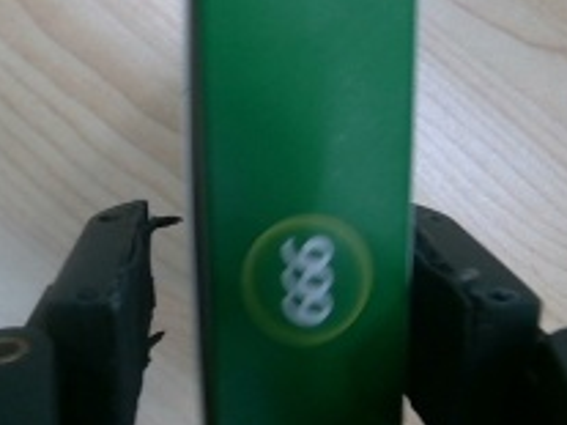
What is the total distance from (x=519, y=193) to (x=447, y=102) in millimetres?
44

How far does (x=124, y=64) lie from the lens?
0.20 m

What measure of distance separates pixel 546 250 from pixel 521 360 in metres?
0.17

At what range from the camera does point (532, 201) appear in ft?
0.77

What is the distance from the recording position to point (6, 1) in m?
0.19

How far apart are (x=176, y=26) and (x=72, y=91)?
43mm

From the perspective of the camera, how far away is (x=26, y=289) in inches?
8.31

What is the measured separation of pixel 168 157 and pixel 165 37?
0.04 metres

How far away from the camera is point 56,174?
206 mm

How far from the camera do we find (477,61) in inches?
8.75

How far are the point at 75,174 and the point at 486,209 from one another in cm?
15.2

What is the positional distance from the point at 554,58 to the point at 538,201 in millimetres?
52

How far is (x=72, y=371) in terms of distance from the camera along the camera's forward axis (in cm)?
7.4

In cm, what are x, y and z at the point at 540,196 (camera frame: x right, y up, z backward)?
(9.5, 0.6, -23.4)

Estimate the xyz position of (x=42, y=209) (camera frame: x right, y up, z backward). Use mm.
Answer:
(-87, 1, -207)

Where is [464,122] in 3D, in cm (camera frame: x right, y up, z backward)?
(6.5, 3.3, -22.5)

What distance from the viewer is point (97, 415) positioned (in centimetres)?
7.6

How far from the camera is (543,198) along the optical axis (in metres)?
0.23
